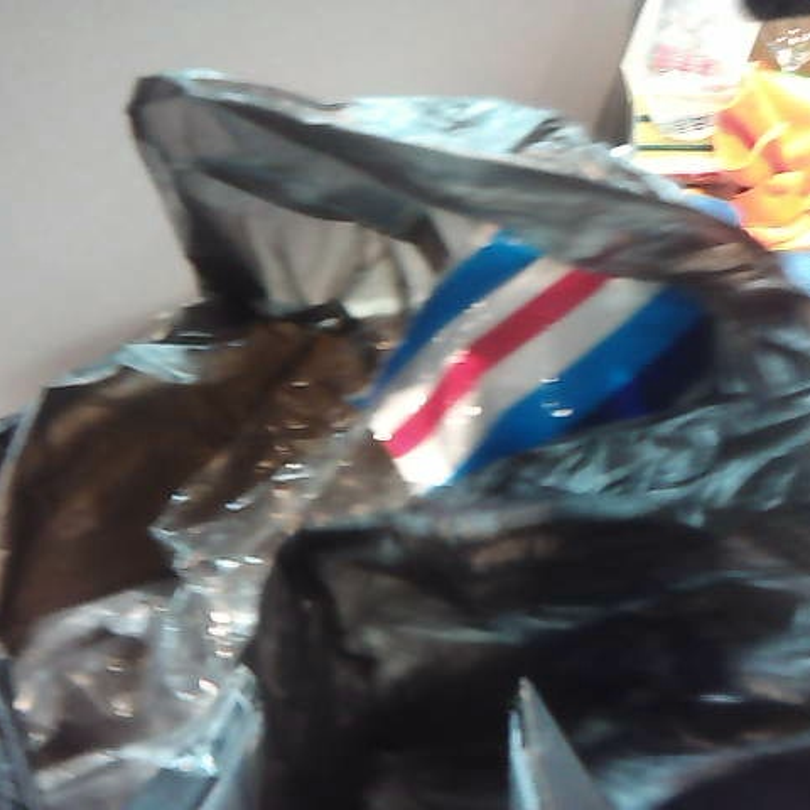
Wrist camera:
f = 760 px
Lining my fingers up with the black garbage bag at (x=704, y=577) takes a sideways move of 5cm to the right.
The forward distance from the fingertips along the gripper's axis to the black garbage bag at (x=704, y=577) is 4cm.
